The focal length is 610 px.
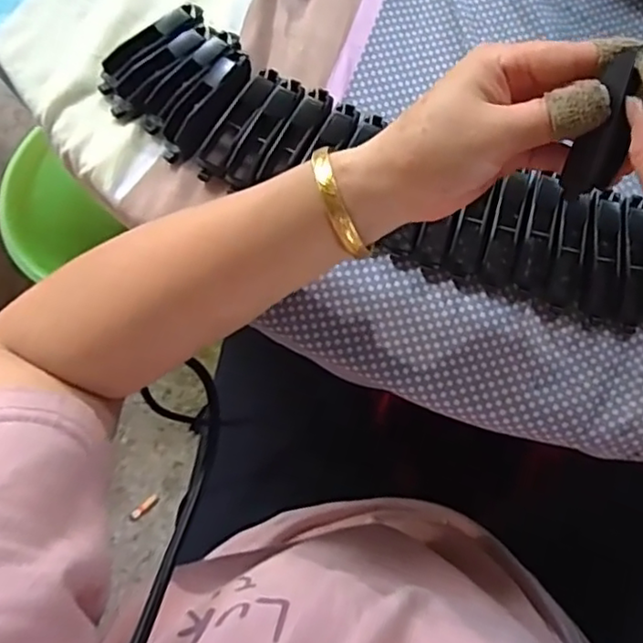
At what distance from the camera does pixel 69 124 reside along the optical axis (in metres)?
0.392

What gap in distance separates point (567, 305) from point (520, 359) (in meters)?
0.041

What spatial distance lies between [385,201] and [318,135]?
0.101m

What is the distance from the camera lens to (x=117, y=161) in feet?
1.253

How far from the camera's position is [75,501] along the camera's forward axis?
0.294 metres

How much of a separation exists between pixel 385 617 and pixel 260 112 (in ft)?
0.868

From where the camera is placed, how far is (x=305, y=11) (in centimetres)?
37.2

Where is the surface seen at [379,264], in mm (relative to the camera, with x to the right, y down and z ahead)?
(35, -34, 347)

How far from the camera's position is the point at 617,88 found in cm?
22.5

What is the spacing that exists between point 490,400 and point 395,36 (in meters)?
0.231

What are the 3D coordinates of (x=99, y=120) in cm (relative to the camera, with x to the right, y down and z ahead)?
(-13.2, -12.6, 38.8)

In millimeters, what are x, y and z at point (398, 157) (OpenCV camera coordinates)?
(33, -70, 250)

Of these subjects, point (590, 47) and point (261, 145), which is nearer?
point (590, 47)

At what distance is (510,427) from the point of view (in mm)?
326

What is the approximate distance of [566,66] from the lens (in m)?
0.233

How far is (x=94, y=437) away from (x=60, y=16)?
268 mm

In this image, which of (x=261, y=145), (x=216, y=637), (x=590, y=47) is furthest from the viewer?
(x=261, y=145)

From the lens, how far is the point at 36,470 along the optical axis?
0.282m

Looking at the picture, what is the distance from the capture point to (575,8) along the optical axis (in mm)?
348

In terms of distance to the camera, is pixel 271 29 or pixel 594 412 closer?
pixel 594 412

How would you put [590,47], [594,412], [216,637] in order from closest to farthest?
[590,47]
[216,637]
[594,412]

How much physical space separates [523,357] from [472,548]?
0.627 ft
